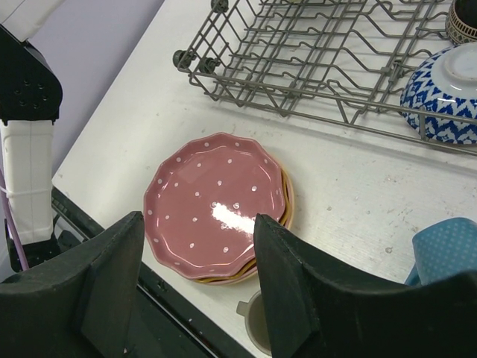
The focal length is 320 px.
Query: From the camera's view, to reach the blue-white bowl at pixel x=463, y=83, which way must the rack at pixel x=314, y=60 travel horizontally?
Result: right
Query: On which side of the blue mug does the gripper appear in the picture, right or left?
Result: left
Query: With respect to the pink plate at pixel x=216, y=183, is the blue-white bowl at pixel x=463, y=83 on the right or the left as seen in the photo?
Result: right
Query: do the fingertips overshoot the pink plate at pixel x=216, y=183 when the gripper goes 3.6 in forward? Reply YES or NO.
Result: NO
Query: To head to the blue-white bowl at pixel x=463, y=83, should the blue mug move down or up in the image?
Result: up
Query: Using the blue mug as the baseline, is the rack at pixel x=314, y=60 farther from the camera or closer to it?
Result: farther
